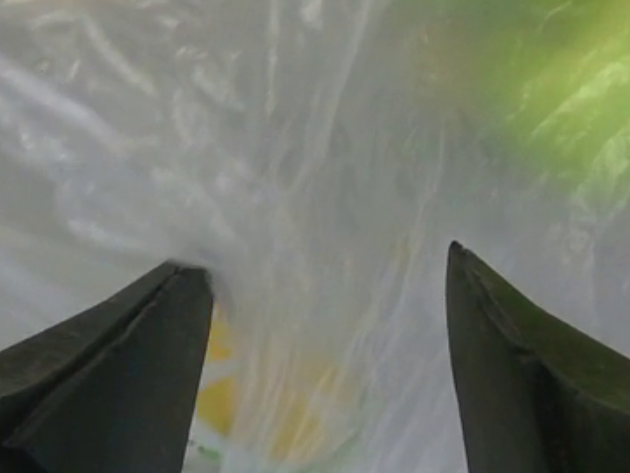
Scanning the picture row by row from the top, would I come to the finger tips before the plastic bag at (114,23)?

no

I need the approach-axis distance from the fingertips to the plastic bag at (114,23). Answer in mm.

118 mm

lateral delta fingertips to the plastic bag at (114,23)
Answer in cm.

8 cm to the left

